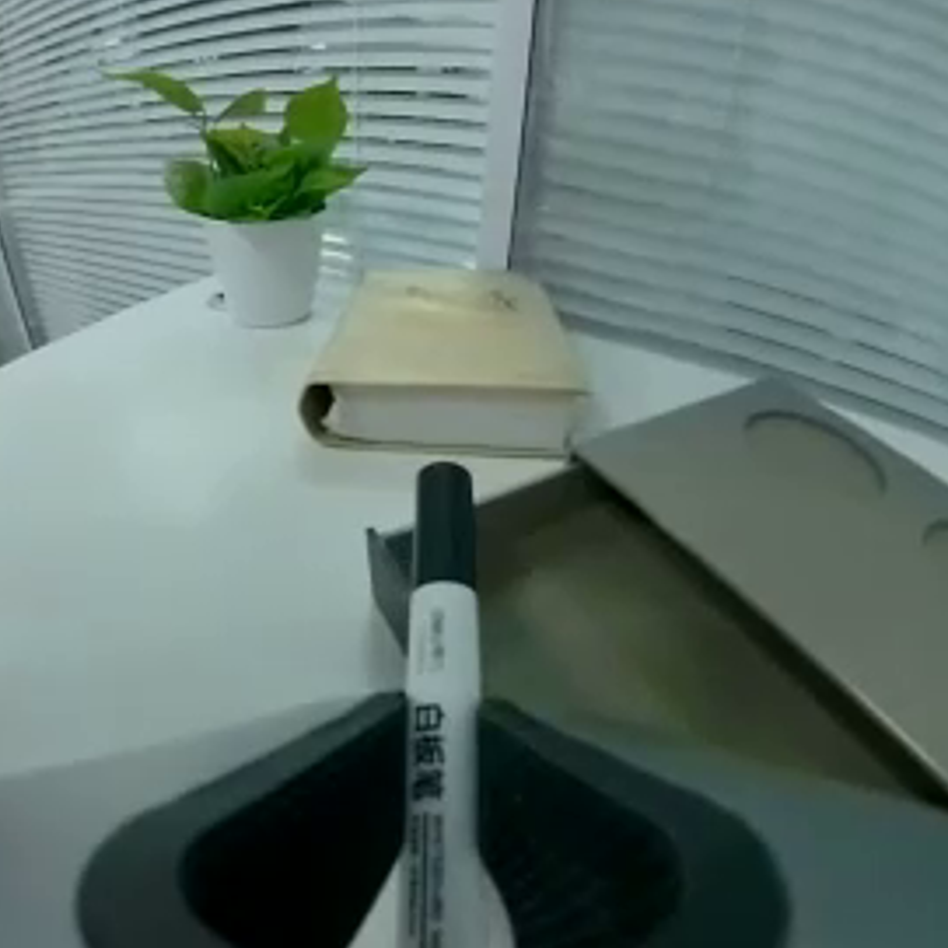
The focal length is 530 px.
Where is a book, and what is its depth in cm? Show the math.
Position in the image: (449, 369)
Edges: (321, 354), (583, 368)
Size in pixels = sqrt((583 - 321)**2 + (368 - 354)**2) = 262 px
Real size ~ 15.5 cm
Depth = focal length * real size / size in pixels = 530 * 15.5 / 262 = 31.4 cm
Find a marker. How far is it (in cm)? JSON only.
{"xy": [442, 610], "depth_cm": 12.2}
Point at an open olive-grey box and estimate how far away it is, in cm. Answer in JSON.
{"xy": [676, 624], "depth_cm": 21.2}
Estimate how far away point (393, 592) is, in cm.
19.0
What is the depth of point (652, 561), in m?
0.240
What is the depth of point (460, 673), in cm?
11.5
